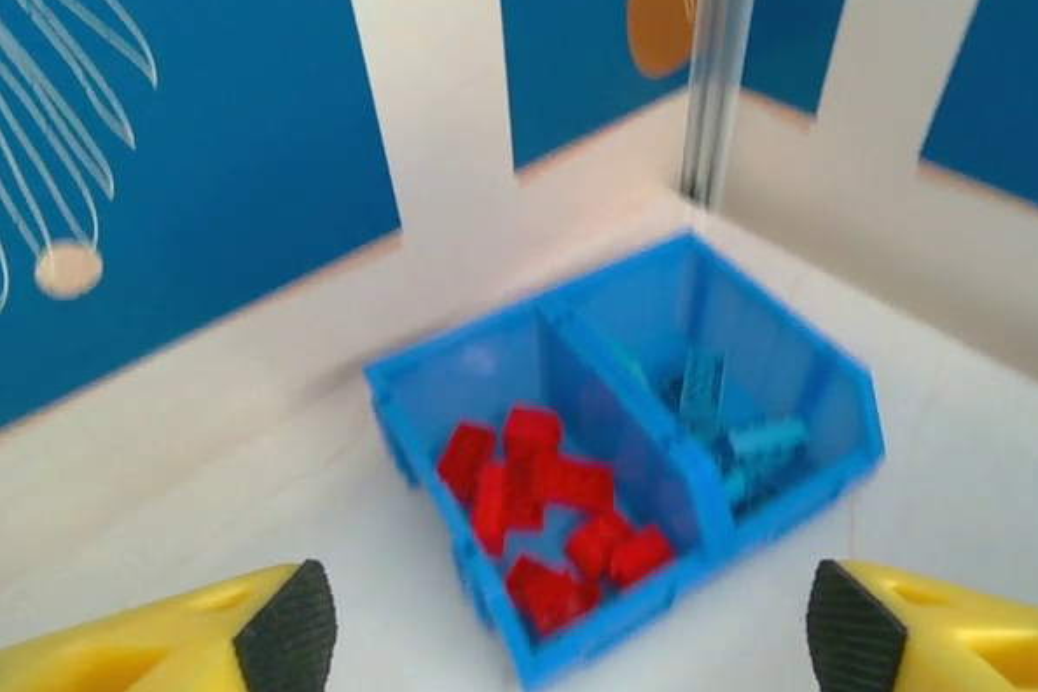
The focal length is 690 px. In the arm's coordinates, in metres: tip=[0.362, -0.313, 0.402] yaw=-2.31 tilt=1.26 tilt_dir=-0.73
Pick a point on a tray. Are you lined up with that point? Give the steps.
Tray: pixel (602, 631)
Where the gripper would land, going straight down: below the image
Gap right in the image ≈ 0.016 m
Gap up in the image ≈ 0.139 m
Image right, in the arm's axes = (cos(yaw), sin(yaw)) = (cos(-2.31), sin(-2.31)) = (-0.674, -0.739)
Image up, in the arm's axes = (-sin(yaw), cos(yaw)) = (0.739, -0.674)
Move = gap right × image right + gap up × image up = 0.016 × (-0.674, -0.739) + 0.139 × (0.739, -0.674) = (0.092, -0.106) m
Goal = tip + move = (0.362, -0.313) + (0.092, -0.106) = (0.454, -0.419) m
Length of the move = √(0.092² + (-0.106)²) = 0.140 m
Lined up (within 0.02 m)? 0.140 ≥ 0.02, so no
